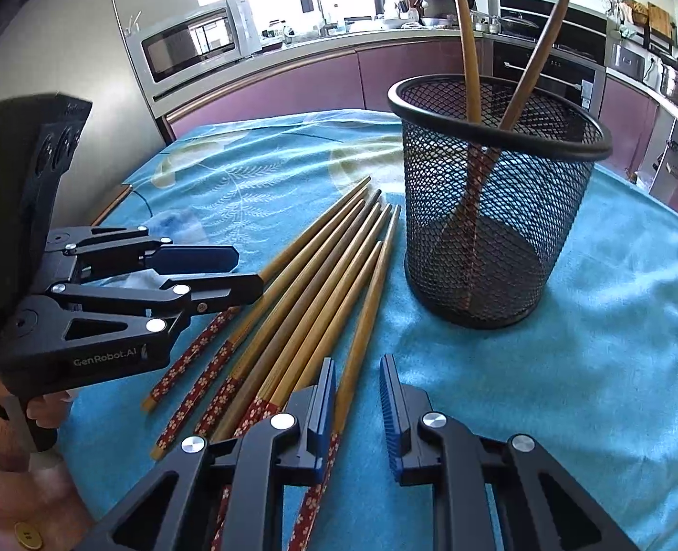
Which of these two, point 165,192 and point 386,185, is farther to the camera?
point 165,192

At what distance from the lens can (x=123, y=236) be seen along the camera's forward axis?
0.145m

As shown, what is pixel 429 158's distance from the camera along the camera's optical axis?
0.298 ft

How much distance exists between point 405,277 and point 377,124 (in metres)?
0.216

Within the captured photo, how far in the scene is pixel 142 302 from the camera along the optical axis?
0.100 meters

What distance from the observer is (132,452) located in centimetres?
11.3

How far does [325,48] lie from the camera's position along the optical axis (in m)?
0.775

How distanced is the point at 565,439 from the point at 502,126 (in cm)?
14.5

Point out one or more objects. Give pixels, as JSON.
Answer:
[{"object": "mesh holder", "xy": [491, 231]}]

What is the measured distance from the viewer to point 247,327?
0.497ft

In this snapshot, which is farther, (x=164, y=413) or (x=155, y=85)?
(x=155, y=85)

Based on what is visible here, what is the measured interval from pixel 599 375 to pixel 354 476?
128 millimetres

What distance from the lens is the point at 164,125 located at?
57.3 centimetres

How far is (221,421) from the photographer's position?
119 mm

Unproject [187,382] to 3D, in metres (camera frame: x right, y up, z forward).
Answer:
(-0.085, -0.057, 0.139)

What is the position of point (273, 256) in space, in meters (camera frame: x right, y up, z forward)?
(-0.043, 0.012, 0.189)

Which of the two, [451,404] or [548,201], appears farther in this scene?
[451,404]

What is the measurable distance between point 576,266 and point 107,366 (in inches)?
9.49
